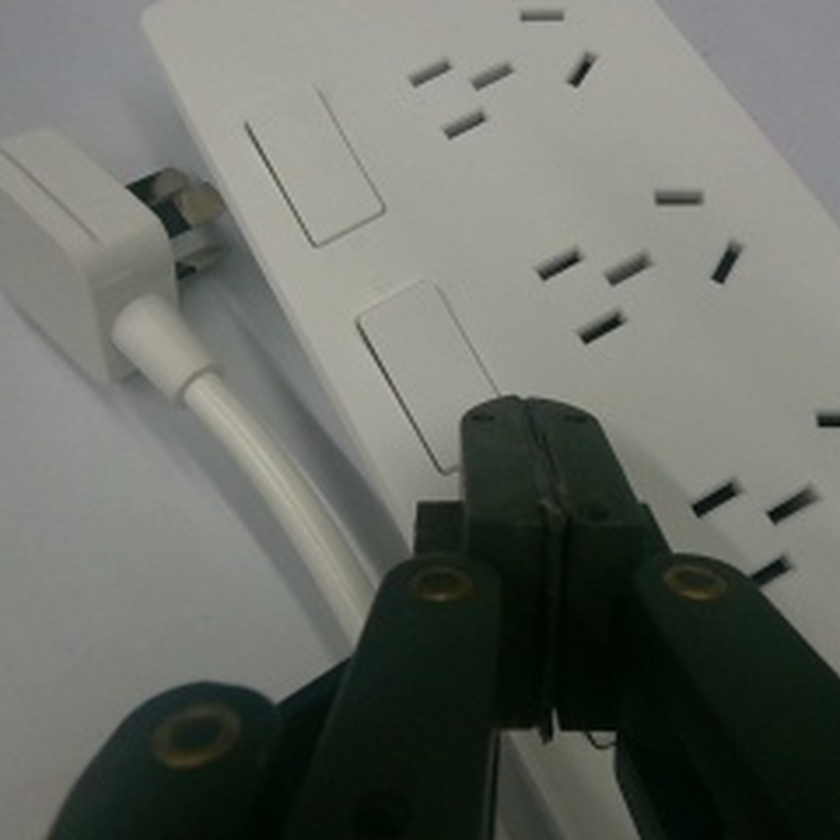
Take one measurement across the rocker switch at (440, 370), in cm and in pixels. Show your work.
Actual size: about 1.4 cm
Edge pixels: (397, 395), (473, 352)
Size in the image = sqrt((473 - 397)^2 + (395 - 352)^2) = 87 px
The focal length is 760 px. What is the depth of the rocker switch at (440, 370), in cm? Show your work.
Depth = focal length * actual size / size in the image = 760 * 1.4 / 87 = 12.2 cm
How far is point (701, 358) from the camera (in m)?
0.117
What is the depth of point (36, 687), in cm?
13.2
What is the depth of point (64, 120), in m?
0.164
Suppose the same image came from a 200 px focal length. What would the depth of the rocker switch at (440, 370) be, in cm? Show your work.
Depth = focal length * actual size / size in the image = 200 * 1.4 / 87 = 3.2 cm
